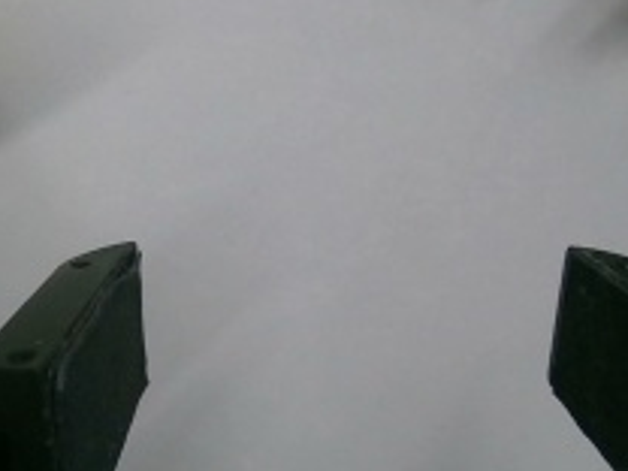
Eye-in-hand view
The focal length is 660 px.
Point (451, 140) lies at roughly 247 mm from the camera.
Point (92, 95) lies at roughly 197 mm from the camera.
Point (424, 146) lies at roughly 241 mm from the camera.
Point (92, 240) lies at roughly 175 mm from the camera.
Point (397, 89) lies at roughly 249 mm from the camera.
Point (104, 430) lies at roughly 85 mm from the camera.
